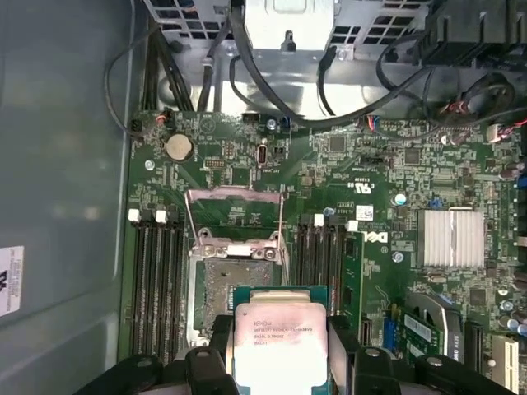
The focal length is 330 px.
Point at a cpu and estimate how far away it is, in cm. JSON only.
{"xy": [277, 350], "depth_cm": 15.3}
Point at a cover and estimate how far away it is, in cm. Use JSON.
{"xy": [235, 194], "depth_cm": 25.3}
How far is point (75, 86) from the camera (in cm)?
18.4
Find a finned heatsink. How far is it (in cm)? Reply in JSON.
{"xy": [450, 237], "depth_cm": 23.9}
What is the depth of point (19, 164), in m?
0.14
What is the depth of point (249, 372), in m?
0.15
